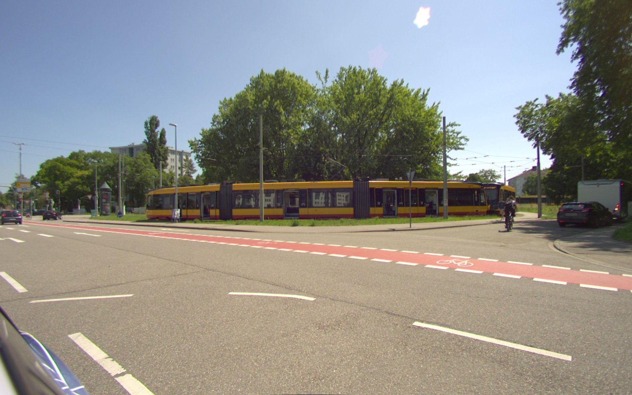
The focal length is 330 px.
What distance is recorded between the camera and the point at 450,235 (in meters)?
15.1

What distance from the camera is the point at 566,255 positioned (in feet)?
29.7

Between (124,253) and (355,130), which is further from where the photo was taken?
(355,130)

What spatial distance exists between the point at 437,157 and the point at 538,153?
11.4 meters

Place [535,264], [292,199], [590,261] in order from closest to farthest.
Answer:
[535,264], [590,261], [292,199]

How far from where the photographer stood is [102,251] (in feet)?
36.9

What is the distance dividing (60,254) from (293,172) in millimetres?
31578

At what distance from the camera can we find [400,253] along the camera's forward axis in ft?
31.1

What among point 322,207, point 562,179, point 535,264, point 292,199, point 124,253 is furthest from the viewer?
point 562,179

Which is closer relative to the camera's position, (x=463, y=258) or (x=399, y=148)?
(x=463, y=258)

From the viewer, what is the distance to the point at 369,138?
130ft

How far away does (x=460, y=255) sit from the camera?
29.8 ft

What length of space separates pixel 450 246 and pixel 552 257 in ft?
9.47

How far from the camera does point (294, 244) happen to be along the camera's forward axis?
12344 mm

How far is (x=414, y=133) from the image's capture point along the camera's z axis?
40374mm

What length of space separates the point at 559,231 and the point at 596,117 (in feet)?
37.6

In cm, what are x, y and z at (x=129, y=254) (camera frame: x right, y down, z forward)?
(-577, 178, 1042)

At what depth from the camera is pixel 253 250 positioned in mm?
10698

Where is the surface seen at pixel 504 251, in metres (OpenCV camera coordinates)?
(5.81, 1.60, 9.87)

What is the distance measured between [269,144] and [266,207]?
12918 millimetres

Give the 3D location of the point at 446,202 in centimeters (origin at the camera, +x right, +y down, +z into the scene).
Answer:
(1029, 43, 2488)

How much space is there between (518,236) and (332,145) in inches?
1310
